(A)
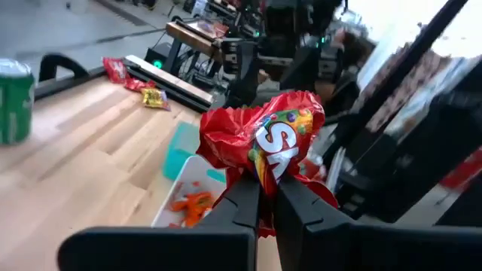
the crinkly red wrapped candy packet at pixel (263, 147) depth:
9.6 cm.
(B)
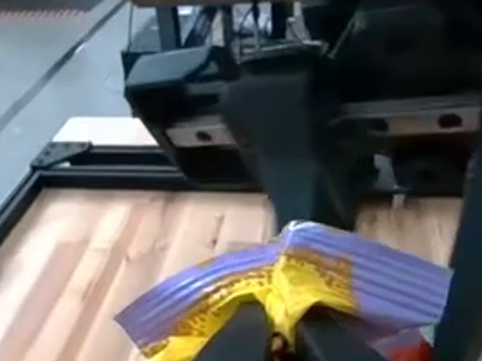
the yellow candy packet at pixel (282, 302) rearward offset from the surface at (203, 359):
2.3 cm.
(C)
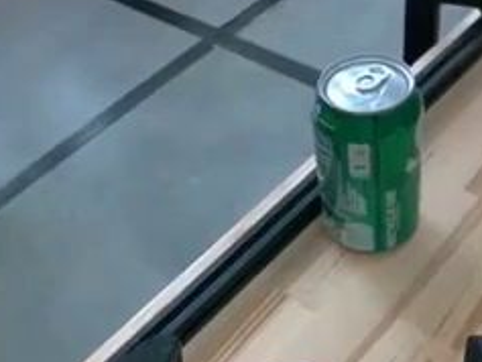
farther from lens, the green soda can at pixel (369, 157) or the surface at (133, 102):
The surface at (133, 102).
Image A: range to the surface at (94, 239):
3.4 cm.
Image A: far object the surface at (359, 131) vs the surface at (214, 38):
The surface at (214, 38).
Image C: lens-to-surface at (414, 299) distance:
41.1 cm.
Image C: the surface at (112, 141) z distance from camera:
198.1 cm.
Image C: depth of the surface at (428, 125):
52.5 cm.
